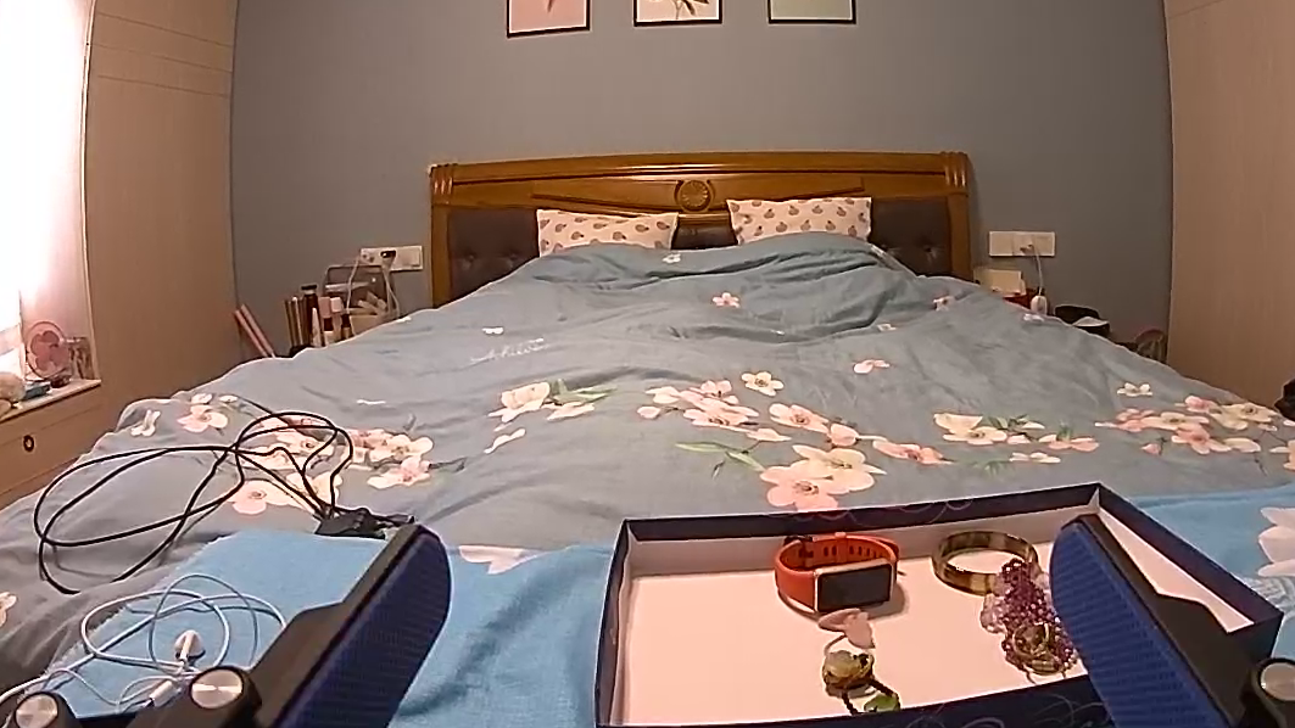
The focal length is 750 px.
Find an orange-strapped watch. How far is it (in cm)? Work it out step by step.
Location: (864, 571)
Endpoints: (775, 579), (895, 569)
Span in the image = sqrt((895 - 775)**2 + (579 - 569)**2) = 120 px
True span ~ 6.2 cm
Distance from the camera = focal length * true span / span in the image = 750 * 6.2 / 120 = 38.8 cm
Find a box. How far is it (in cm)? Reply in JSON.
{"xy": [709, 670], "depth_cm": 31.3}
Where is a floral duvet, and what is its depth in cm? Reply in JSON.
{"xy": [797, 373], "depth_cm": 116.0}
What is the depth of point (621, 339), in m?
1.26
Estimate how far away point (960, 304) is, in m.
1.88
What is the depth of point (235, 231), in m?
2.43
